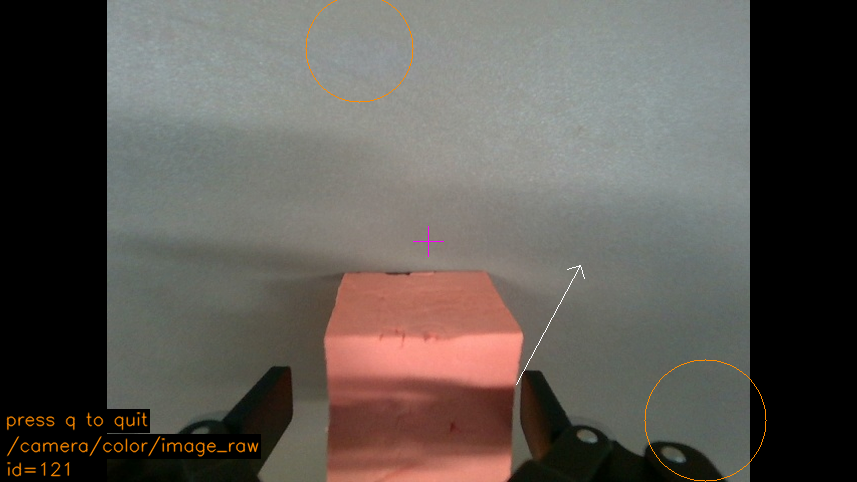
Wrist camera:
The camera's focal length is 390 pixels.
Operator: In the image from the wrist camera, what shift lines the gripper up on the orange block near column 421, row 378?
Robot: 0.8 cm right, 2.7 cm up
